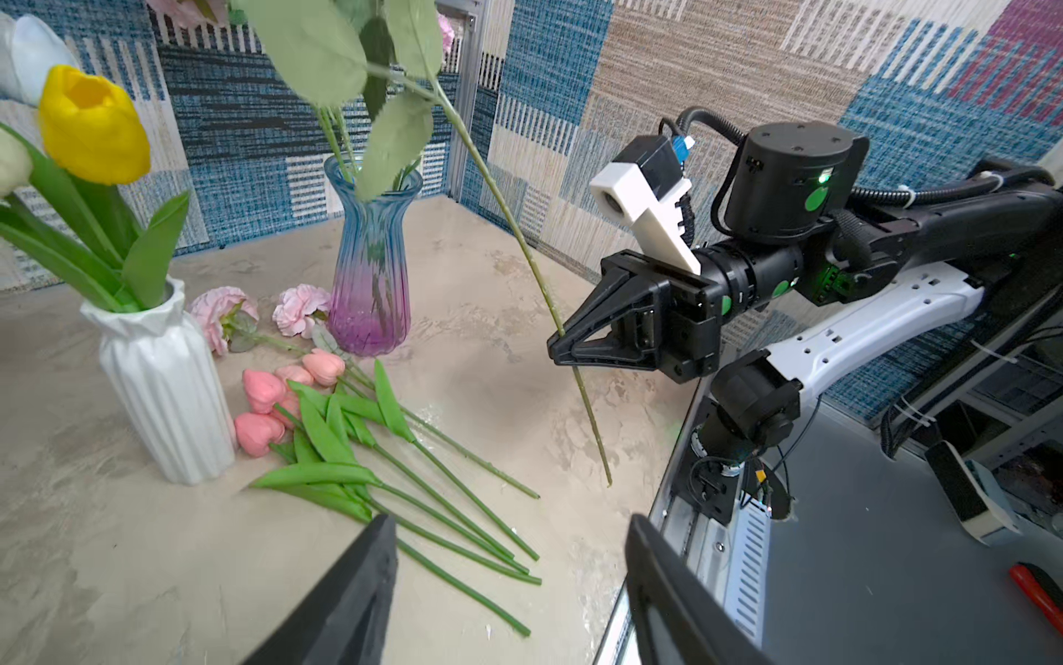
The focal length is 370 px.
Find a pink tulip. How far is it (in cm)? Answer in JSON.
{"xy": [260, 430], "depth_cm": 35.5}
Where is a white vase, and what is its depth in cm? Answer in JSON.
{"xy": [156, 361], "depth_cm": 25.4}
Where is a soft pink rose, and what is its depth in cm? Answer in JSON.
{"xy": [304, 298], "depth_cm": 48.3}
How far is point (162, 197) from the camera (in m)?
0.531
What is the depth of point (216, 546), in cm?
30.9
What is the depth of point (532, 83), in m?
0.806
